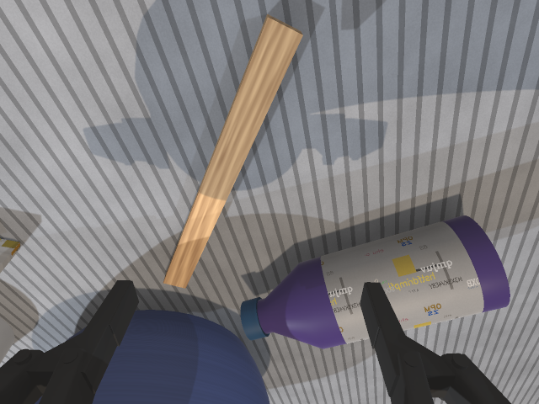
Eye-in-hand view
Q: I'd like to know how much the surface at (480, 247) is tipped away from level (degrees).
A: Approx. 67 deg.
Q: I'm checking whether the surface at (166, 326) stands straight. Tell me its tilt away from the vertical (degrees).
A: Approx. 24 deg.
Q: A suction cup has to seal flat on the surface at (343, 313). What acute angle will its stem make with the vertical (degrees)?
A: Approx. 35 deg.
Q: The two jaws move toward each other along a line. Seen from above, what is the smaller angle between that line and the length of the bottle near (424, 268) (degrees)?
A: Approx. 21 deg.
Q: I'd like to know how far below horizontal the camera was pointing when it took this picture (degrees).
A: Approx. 53 deg.
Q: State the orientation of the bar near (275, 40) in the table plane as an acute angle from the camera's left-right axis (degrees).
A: Approx. 66 deg.
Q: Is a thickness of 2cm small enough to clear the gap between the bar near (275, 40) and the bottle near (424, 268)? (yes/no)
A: Yes.
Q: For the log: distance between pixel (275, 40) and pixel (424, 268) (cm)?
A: Approx. 16cm.
